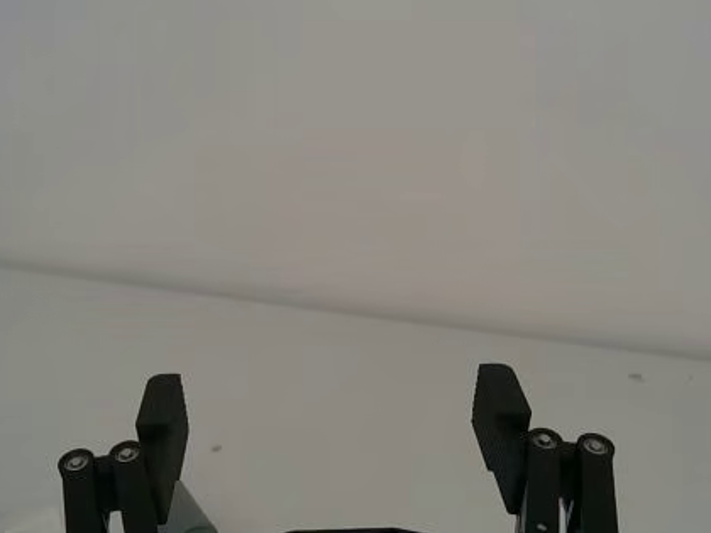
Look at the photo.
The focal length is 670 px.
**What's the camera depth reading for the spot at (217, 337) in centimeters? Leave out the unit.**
41.3

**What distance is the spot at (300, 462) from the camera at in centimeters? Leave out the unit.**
32.9

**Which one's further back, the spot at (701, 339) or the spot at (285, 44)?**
spot at (701, 339)

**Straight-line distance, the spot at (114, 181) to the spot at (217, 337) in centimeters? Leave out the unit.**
12.6

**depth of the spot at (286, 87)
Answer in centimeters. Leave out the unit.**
38.7

